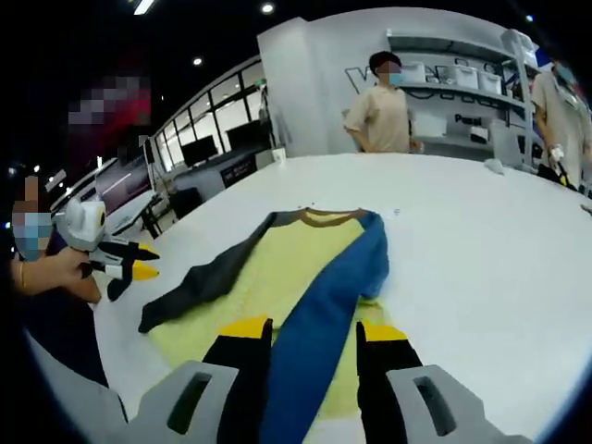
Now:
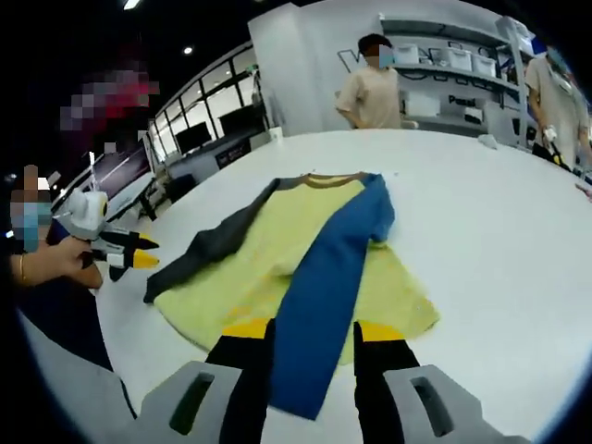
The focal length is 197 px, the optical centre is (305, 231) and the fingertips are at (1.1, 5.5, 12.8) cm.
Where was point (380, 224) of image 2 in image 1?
[373, 280]
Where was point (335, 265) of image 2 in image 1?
[321, 324]
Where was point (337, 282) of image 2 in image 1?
[321, 341]
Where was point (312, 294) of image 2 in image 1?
[296, 352]
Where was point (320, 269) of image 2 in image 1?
[306, 327]
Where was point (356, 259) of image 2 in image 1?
[344, 317]
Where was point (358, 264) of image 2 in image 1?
[345, 321]
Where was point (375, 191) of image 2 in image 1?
[372, 235]
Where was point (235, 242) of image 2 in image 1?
[227, 283]
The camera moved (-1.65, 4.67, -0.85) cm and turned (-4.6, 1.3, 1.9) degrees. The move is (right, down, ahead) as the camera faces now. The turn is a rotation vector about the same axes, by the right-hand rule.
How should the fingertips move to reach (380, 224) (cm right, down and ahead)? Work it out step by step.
In image 1: (373, 280)
Lens distortion: too large to triangulate
Depth by eye ≈ 23.3 cm
Right of the camera ≈ 9.4 cm
Down from the camera ≈ -0.9 cm
Offset = (right, down, depth) - fingertips = (9.4, -0.9, 23.3) - (1.1, 5.5, 12.8) = (8.3, -6.4, 10.5) cm
Between the fingers? no
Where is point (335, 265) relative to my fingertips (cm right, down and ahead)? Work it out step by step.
In image 1: (321, 324)
Lens distortion: too large to triangulate
Depth by eye ≈ 21.3 cm
Right of the camera = (x - centre x) · depth / focal length = (335 - 305) · 21.3 / 197 = 3.2 cm
Down from the camera = (y - centre y) · depth / focal length = (265 - 231) · 21.3 / 197 = 3.7 cm
Offset = (right, down, depth) - fingertips = (3.2, 3.7, 21.3) - (1.1, 5.5, 12.8) = (2.1, -1.8, 8.5) cm
Between the fingers? no
